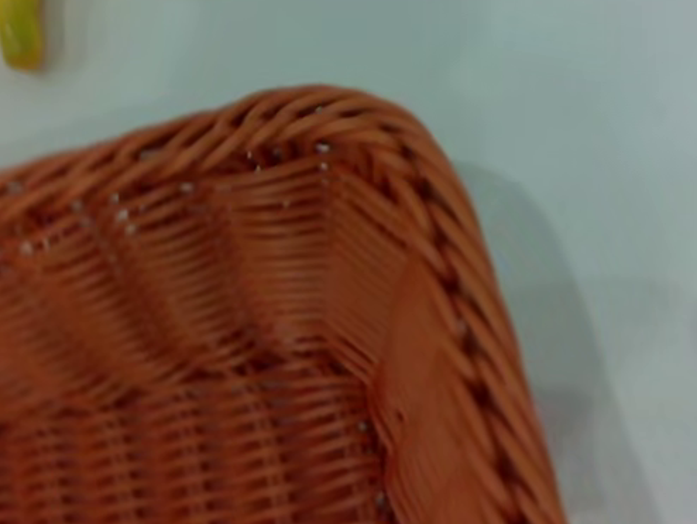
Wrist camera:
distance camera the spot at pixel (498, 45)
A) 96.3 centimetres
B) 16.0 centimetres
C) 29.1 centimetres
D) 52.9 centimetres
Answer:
C
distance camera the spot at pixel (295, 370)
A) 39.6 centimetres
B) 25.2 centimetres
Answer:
B
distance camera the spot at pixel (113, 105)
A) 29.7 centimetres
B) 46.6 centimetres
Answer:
A
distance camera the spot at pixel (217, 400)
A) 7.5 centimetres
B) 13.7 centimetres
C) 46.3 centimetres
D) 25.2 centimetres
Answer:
D
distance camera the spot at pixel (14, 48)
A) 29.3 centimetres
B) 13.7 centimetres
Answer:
A
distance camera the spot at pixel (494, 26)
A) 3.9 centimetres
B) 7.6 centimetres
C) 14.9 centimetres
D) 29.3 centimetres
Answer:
D
